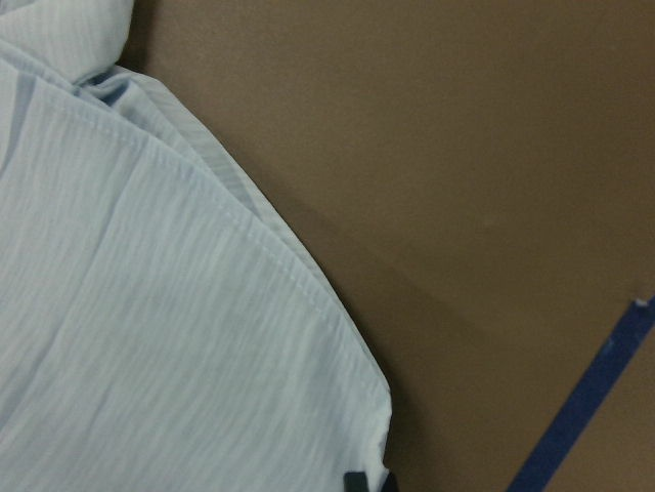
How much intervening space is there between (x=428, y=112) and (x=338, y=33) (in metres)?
0.05

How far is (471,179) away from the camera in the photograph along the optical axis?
0.17 metres

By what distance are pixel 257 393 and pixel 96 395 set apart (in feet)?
0.22

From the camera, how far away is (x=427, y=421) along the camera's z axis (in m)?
0.17

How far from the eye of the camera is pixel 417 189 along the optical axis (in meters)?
0.18

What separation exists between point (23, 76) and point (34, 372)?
124 millimetres

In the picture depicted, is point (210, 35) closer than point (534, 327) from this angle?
No

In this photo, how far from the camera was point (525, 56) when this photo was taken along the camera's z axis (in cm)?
17.4

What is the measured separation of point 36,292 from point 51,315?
1.2cm

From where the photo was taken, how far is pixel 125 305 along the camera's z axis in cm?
19.0

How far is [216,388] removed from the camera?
18.6cm

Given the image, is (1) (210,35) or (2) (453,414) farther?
(1) (210,35)

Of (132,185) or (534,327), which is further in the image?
(132,185)

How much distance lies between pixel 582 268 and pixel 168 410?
0.542 ft

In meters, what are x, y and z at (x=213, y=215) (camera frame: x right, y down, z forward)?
(-0.045, -0.011, 0.186)

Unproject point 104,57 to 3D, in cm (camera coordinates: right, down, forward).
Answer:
(-8.9, -7.4, 18.9)

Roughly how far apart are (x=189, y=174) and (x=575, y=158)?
0.14 meters

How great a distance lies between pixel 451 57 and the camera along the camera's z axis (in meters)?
0.18

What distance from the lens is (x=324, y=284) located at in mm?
178

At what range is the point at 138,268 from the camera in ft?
0.62

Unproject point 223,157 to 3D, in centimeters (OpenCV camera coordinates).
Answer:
(-4.2, -3.5, 18.9)
